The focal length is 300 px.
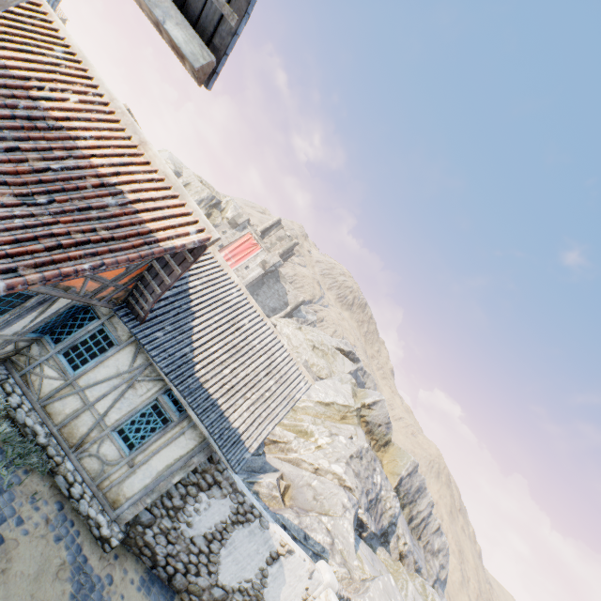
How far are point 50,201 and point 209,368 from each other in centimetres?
530

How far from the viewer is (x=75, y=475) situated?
7.31 meters

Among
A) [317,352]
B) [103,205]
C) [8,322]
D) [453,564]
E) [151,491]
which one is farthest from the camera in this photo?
[453,564]

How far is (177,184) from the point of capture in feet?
19.8

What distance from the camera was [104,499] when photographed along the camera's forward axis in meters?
7.38

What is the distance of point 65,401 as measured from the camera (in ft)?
24.9

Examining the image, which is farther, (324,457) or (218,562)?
(324,457)

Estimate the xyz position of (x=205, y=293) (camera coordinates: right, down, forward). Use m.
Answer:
(-3.01, -0.22, 9.50)

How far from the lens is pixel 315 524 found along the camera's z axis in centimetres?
1396

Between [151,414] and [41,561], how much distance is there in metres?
3.09

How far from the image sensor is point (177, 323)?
27.9 ft

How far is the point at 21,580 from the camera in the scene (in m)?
5.32

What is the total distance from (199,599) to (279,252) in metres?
42.8

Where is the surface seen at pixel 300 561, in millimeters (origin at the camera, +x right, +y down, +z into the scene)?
(14, 7920, 9133)

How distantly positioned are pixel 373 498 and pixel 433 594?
19.6 ft

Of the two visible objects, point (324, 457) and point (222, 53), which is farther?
point (324, 457)

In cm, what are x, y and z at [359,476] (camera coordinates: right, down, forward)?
(394, 1181, 2016)

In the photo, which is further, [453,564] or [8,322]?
[453,564]

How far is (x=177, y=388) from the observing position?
7.58m

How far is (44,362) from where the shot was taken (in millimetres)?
7637

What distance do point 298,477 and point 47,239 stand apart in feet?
58.4

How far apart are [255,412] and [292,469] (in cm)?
1179

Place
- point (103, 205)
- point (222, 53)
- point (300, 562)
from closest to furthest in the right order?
point (222, 53) < point (103, 205) < point (300, 562)
